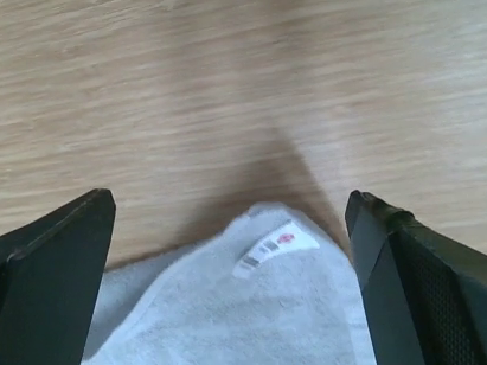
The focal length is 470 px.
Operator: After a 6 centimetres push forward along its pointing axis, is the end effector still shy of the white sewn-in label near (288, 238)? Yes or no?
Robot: no
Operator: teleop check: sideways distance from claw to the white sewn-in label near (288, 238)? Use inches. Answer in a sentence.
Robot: To be in line with the white sewn-in label near (288, 238), the fingertips should slide 1.2 inches right.
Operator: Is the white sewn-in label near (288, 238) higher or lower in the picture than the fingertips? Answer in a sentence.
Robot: The white sewn-in label near (288, 238) is lower in the picture.
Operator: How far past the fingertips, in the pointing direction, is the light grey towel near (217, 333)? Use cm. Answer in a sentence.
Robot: The along-axis distance from the fingertips to the light grey towel near (217, 333) works out to 1.6 centimetres.
